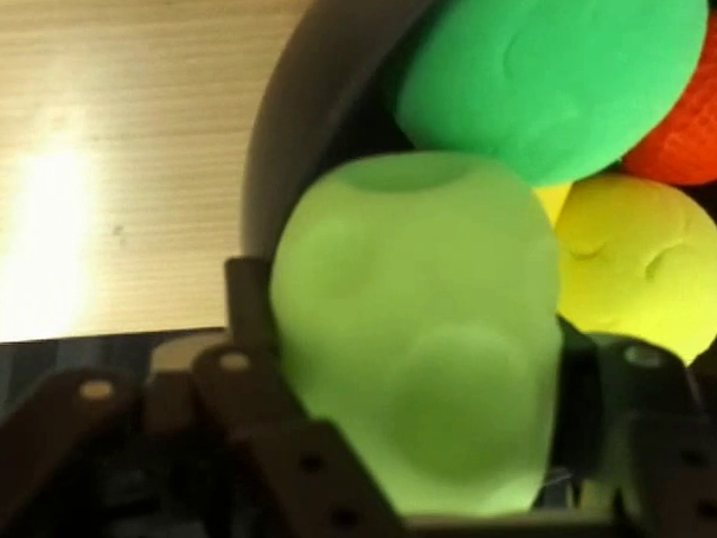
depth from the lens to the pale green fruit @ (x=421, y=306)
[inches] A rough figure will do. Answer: around 5 inches
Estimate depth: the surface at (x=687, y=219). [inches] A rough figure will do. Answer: around 9 inches
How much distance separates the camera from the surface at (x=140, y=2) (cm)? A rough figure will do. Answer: around 22 centimetres
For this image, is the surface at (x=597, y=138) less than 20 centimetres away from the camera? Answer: yes
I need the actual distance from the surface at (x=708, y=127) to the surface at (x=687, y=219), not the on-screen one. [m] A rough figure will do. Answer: around 0.02 metres
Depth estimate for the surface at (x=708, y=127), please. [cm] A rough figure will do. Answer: around 23 centimetres
